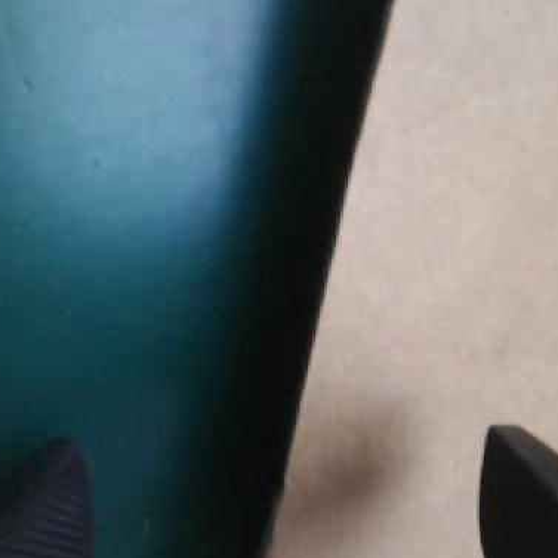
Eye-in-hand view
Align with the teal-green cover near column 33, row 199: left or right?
left

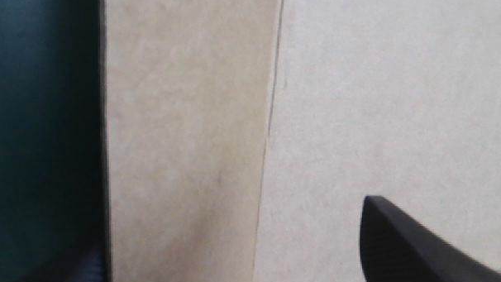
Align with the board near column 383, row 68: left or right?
right

